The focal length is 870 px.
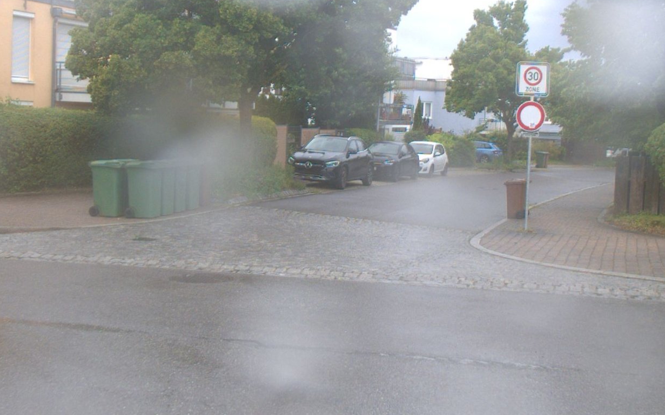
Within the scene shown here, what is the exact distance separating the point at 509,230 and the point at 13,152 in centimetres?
1171

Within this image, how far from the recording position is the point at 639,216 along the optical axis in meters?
20.4

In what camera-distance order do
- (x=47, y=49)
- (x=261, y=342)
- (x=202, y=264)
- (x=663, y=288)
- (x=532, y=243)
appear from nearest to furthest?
(x=261, y=342) → (x=663, y=288) → (x=202, y=264) → (x=532, y=243) → (x=47, y=49)

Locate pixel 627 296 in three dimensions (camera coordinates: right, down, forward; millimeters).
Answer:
(3337, 957, 10111)

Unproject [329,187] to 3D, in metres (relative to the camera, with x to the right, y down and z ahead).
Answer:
(-0.09, -0.60, 27.48)

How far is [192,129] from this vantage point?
25.6 m

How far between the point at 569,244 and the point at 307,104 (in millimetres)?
24318

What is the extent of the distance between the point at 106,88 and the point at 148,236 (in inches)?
227

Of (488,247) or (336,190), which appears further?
(336,190)

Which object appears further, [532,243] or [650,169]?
[650,169]

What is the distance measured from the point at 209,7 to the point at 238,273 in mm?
11545

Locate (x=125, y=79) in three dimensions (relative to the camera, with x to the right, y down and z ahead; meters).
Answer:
(-4.52, -2.66, 18.71)

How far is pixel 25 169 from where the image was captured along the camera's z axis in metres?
21.2

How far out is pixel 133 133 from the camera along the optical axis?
22.9 metres

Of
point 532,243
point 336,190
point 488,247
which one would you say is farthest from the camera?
point 336,190

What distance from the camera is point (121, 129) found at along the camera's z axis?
2259 centimetres

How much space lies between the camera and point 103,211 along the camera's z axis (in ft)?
56.1

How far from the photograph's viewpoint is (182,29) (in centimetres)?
1951

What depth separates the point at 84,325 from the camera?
7.79 m

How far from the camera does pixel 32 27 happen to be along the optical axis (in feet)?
91.4

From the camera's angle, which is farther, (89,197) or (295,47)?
(295,47)

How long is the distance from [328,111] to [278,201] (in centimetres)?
1873

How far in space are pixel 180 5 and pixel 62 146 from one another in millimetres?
4512
